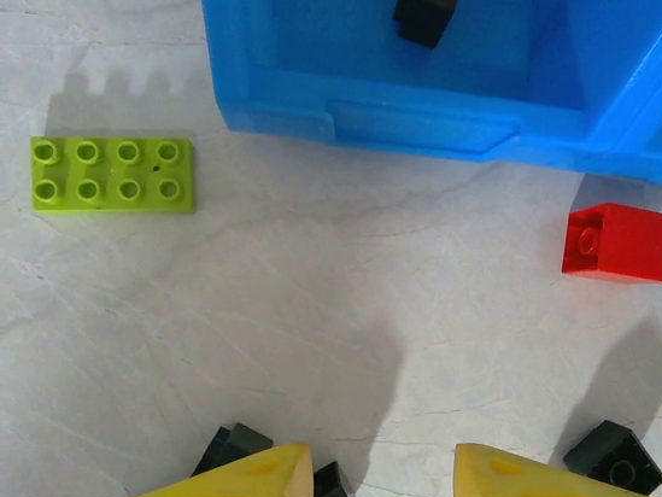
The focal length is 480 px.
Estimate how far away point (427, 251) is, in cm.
23.2
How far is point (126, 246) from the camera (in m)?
0.21
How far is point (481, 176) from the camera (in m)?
0.24
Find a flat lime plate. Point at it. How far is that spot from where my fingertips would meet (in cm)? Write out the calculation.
Where the fingertips would meet: at (383, 470), depth: about 9.3 cm
Flat lime plate: at (112, 175), depth: about 19.9 cm
Ahead = object depth - fingertip depth = 19.9 - 9.3 = 10.6 cm
Right of the fingertips: about -11.4 cm
Down from the fingertips: about -8.4 cm
Distance = sqrt(ahead^2 + right^2 + down^2) = sqrt(10.6^2 + (-11.4)^2 + (-8.4)^2) = 17.7 cm
